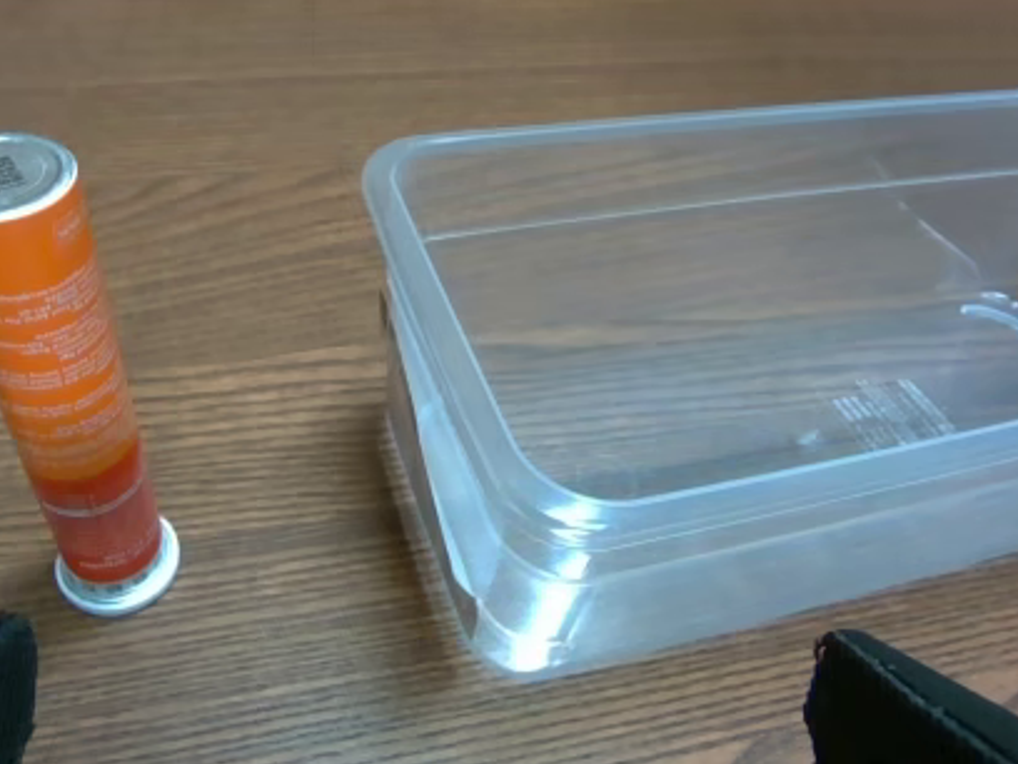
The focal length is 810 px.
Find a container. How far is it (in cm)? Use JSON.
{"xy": [802, 340], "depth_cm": 33.5}
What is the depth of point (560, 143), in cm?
24.6
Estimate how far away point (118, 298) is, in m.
0.314
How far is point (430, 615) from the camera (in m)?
0.238
